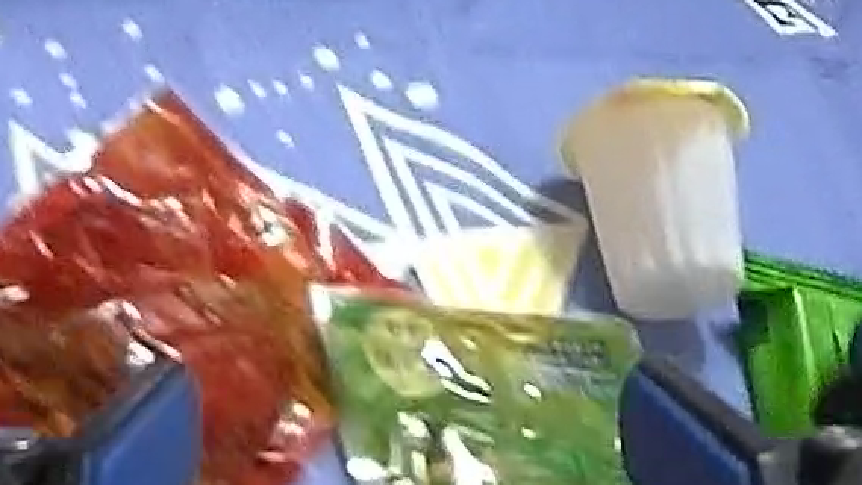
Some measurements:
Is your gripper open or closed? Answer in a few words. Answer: Open, with fingers apart
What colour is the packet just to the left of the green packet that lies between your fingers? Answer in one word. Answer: Red
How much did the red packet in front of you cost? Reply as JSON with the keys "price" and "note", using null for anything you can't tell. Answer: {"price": null, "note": "The price can't be told from the photo."}
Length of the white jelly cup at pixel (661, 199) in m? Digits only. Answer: 0.055
